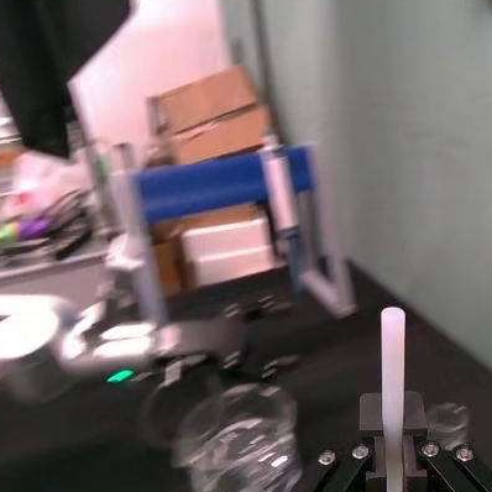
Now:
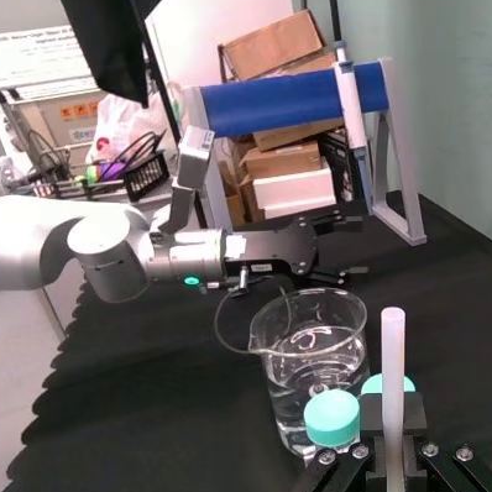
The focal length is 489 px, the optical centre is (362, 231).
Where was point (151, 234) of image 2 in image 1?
[77, 335]
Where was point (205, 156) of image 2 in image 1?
[140, 263]
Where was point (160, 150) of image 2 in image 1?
[85, 206]
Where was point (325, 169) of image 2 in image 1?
[258, 220]
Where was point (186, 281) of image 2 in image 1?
[112, 378]
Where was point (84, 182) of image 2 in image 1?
[2, 241]
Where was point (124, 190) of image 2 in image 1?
[46, 250]
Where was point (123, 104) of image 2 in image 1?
[45, 158]
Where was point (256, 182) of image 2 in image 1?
[188, 233]
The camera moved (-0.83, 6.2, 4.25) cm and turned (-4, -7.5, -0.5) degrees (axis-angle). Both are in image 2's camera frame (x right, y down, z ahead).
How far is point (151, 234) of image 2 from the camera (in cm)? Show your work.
Match in image 1: (77, 335)
Lens distortion: small
With the camera's turn undone = (77, 335) rotated by (4, 7.5, 0.5) degrees = (159, 292)
Shift in y = 292 - 234 = 58 px
Pixels from centre = 292 - 231 = 61 px
Depth = (focal length · move down - pixels from centre · move ahead) / shift = (489 · 6.2 - 61 · 4.25) / 58 = (3031.8 - 259.25) / 58 = 2772.55 / 58 = 47.8 cm
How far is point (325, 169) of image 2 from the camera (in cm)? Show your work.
Match in image 1: (258, 220)
Lens distortion: small
With the camera's turn undone = (258, 220) rotated by (4, 7.5, 0.5) degrees = (323, 186)
Shift in y = 186 - 169 = 17 px
Pixels from centre = 186 - 231 = -45 px
Depth = (focal length · move down - pixels from centre · move ahead) / shift = (489 · 6.2 - (-45) · 4.25) / 17 = (3031.8 - (-191.25)) / 17 = 3223.05 / 17 = 189.6 cm
